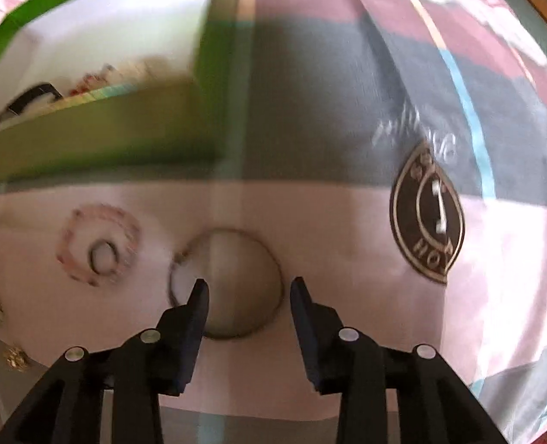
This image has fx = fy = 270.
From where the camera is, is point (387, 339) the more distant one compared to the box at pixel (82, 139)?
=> yes
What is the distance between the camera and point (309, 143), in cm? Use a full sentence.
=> The distance between the lens and point (309, 143) is 15.0 cm.
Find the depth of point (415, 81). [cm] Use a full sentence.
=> Looking through the camera, point (415, 81) is about 16.6 cm away.
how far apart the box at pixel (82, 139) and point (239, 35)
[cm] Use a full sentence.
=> The 3D distance between the box at pixel (82, 139) and point (239, 35) comes to 14.2 cm.
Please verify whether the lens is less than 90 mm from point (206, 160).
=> no
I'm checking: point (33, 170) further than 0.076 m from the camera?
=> yes
